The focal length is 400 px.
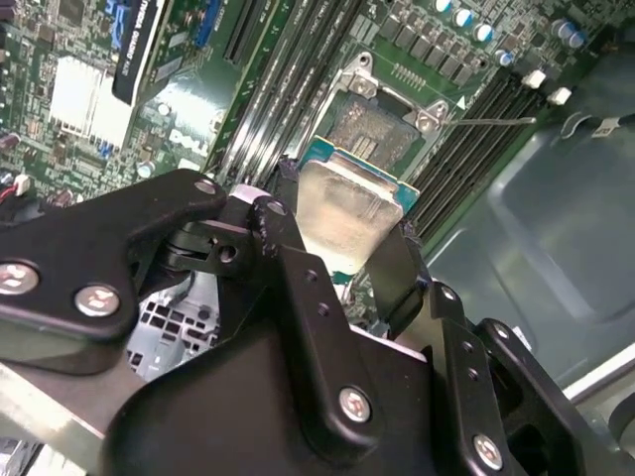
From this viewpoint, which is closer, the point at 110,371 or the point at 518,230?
the point at 110,371

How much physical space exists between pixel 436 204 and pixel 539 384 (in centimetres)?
19.1

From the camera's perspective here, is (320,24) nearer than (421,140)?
Yes

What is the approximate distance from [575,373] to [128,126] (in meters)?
0.264

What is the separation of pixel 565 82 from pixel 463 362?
8.74 inches

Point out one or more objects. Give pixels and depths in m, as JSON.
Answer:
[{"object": "cpu", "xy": [347, 203], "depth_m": 0.144}]

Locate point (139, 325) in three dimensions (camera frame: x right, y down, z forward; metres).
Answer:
(-0.142, 0.072, 0.315)

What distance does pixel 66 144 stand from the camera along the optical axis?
0.254 m

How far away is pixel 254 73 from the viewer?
21.1cm

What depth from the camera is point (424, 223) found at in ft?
0.935

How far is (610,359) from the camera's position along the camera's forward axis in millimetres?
147

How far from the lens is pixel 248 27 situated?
210 mm

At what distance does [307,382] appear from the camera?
0.209 feet

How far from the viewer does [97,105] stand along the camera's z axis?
0.232m

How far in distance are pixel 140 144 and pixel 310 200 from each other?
165mm

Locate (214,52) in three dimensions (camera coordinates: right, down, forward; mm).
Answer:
(-58, -106, 224)

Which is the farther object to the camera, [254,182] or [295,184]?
[254,182]

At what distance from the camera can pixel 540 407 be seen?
3.60 inches
